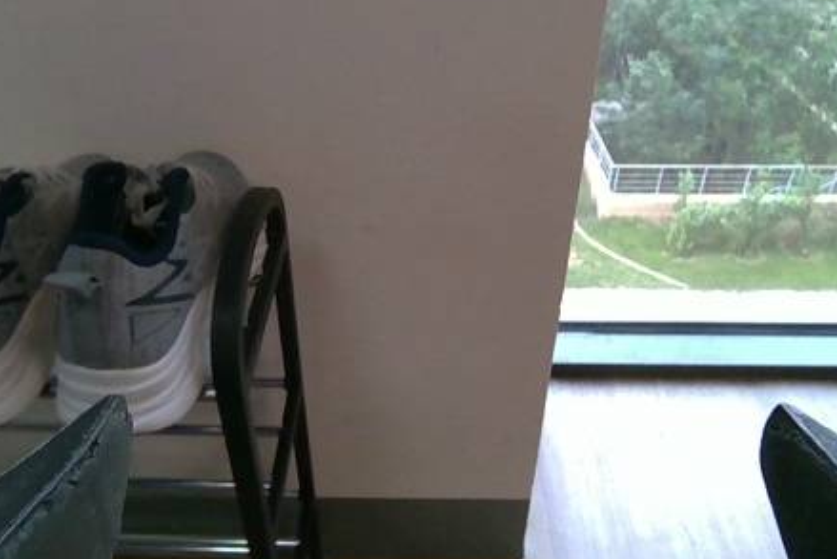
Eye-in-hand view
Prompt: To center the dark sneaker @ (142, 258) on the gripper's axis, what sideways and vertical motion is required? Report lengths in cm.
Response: Left by 14.2 cm, down by 14.0 cm

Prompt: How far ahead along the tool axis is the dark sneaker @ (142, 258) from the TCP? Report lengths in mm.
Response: 280 mm

